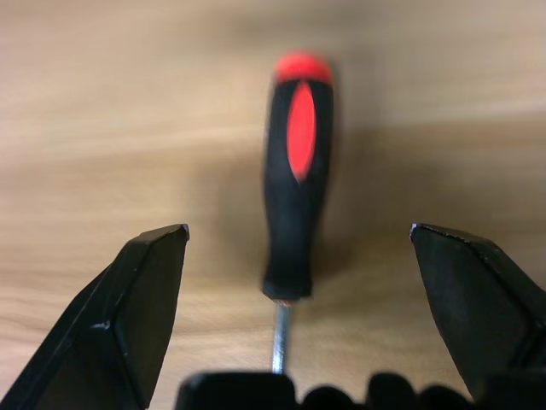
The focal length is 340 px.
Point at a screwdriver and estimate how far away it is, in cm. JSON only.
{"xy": [300, 127], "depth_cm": 11.6}
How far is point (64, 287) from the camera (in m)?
0.14
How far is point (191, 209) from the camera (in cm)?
13.8
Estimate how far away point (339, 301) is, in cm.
12.4
